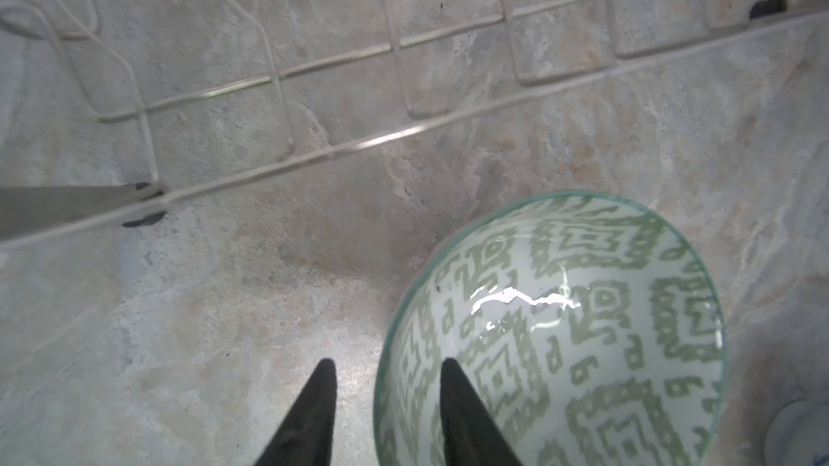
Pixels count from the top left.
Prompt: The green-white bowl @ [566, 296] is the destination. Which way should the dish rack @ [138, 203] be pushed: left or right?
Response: right

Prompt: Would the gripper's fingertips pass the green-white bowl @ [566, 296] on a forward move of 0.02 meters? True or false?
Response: false

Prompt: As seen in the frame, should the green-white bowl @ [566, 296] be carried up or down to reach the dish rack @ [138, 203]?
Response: up

